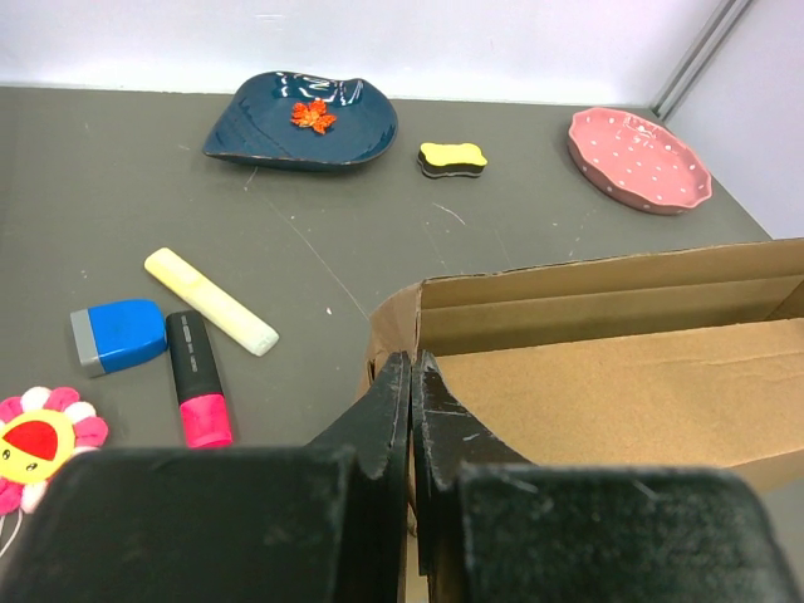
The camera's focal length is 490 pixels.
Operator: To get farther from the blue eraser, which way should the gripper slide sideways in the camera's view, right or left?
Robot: right
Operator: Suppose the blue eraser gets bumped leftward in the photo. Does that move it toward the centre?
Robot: no
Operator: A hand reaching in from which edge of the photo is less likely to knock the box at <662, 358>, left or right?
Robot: left
